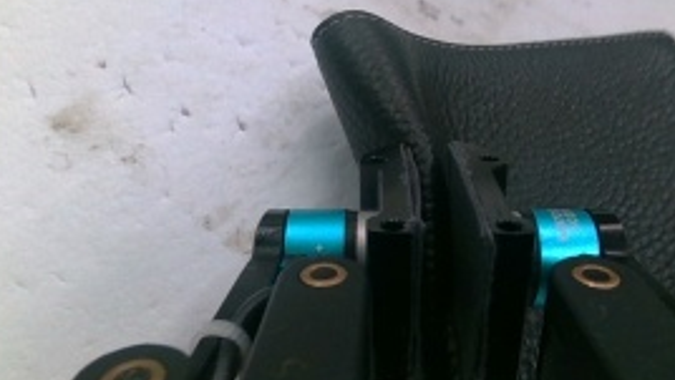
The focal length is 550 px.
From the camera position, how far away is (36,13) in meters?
0.150

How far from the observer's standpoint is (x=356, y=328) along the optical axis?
0.207ft

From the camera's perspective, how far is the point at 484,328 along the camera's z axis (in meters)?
0.082

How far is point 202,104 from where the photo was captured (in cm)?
14.1

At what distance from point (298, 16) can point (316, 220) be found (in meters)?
0.093

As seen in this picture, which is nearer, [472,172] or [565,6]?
[472,172]

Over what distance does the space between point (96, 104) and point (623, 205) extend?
132mm

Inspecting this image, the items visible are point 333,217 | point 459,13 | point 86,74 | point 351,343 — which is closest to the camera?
point 351,343

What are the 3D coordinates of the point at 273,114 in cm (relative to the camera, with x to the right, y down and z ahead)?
(-1.6, -1.9, 14.3)

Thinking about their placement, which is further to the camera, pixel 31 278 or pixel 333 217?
pixel 31 278

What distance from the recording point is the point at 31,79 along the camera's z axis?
13.9 centimetres

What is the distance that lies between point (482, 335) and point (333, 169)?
0.211 ft

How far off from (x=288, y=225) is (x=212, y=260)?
4.0cm

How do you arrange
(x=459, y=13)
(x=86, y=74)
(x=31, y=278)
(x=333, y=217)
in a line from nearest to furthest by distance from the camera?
1. (x=333, y=217)
2. (x=31, y=278)
3. (x=86, y=74)
4. (x=459, y=13)

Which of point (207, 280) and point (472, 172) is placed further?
point (207, 280)

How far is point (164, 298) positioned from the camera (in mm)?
115

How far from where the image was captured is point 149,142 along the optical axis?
0.134m

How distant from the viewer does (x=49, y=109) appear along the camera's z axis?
0.135 metres

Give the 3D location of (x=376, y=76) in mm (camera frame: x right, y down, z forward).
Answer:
(8, -24, 115)

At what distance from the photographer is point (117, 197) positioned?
12.6cm

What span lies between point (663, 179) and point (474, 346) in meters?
0.089

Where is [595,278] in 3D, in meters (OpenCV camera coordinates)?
(0.035, 0.012, 0.072)

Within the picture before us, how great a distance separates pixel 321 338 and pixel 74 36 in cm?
12.2
